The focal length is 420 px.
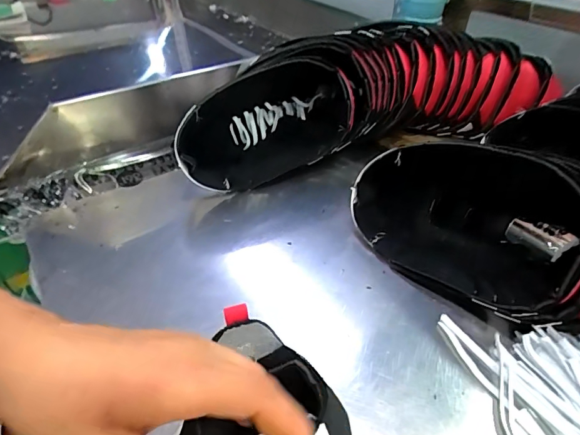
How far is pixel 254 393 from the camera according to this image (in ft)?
0.609

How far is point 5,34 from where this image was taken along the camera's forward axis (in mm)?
1428

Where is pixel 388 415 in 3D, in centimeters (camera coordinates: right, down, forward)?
(7.6, 15.3, 31.9)

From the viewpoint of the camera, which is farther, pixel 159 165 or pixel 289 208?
pixel 159 165

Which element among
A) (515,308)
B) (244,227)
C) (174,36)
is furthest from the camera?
(174,36)

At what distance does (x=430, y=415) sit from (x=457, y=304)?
12.2 centimetres

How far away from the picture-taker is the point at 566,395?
12.29 inches

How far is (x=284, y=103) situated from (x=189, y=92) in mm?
151

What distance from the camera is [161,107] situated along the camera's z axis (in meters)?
0.669

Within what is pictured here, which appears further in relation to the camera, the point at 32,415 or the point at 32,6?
the point at 32,6

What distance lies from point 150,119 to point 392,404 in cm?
55.4

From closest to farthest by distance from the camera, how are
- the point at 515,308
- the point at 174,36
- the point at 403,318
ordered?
the point at 515,308 < the point at 403,318 < the point at 174,36

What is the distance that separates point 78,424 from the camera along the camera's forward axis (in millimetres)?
171

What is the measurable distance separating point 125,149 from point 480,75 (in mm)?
518

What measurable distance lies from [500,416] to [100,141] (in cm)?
58.8

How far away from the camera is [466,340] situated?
14.38 inches

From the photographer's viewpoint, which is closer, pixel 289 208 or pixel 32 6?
pixel 289 208

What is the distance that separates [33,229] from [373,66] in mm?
490

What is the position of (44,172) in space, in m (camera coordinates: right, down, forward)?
(-0.337, -0.062, 0.577)

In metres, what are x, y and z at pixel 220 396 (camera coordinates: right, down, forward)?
(-0.031, 0.079, 0.184)

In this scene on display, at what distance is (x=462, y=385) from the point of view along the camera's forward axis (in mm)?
335

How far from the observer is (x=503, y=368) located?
34.1 centimetres

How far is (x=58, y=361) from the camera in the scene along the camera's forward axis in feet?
0.607
